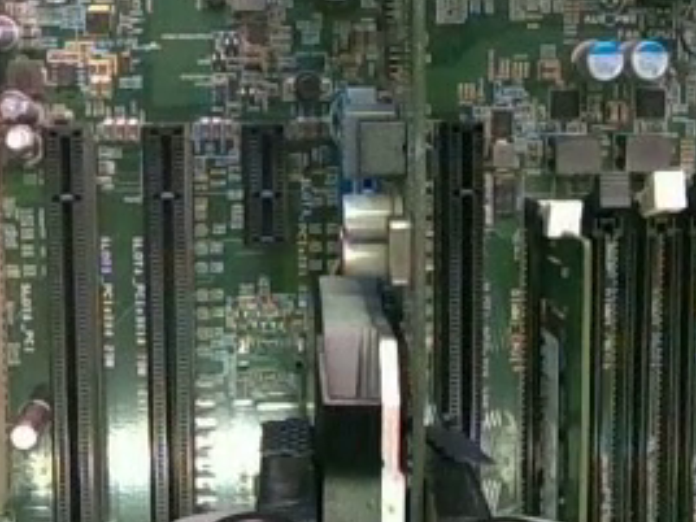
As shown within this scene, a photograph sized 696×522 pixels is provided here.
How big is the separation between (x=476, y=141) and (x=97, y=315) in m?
0.088

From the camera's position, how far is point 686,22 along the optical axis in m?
0.217

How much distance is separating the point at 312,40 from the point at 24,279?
7.9 centimetres

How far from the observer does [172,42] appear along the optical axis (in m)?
0.210

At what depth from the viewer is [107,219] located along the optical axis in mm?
216

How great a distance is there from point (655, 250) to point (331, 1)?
0.088 m

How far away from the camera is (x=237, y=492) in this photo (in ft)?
0.749

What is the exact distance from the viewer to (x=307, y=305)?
0.729 feet

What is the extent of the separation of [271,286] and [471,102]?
58 millimetres

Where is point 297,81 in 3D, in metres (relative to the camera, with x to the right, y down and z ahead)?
(-0.011, -0.038, 0.213)

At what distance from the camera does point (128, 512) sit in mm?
226

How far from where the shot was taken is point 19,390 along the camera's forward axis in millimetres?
219

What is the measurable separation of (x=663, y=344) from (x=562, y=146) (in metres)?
0.049

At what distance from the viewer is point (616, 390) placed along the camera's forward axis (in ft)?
0.752

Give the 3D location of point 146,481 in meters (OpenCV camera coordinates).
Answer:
(-0.043, 0.047, 0.225)

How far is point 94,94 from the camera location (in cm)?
21.1

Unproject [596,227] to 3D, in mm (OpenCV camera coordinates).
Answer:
(51, -7, 212)

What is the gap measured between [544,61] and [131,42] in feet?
0.288
